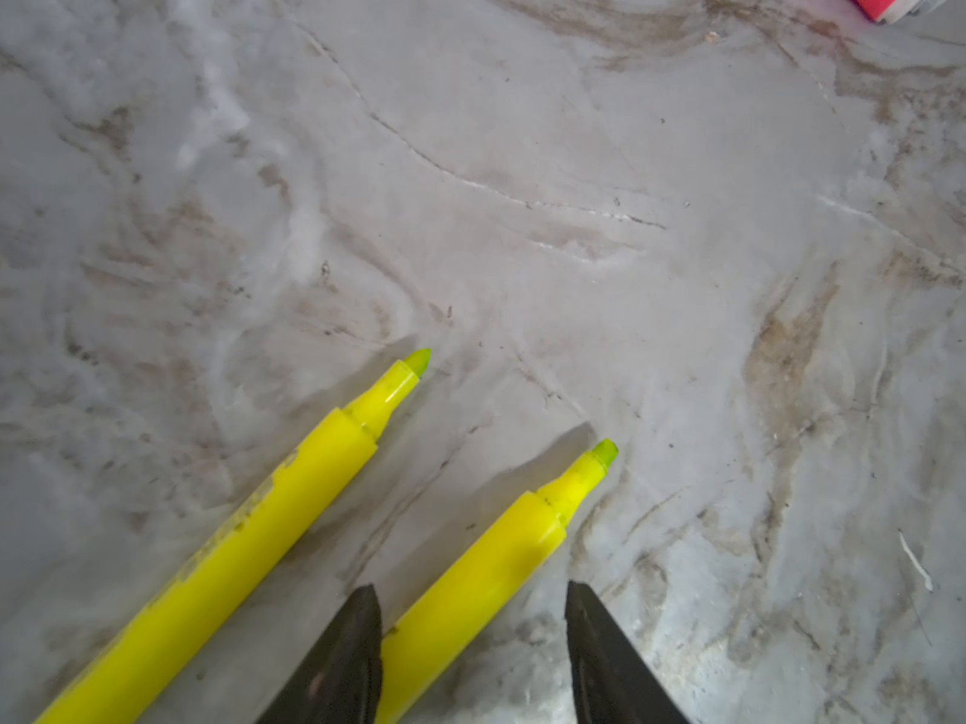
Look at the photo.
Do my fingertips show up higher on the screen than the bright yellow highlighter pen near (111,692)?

Yes.

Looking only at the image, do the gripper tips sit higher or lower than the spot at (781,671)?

Higher.

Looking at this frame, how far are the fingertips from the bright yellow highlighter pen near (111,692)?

7.8 centimetres.

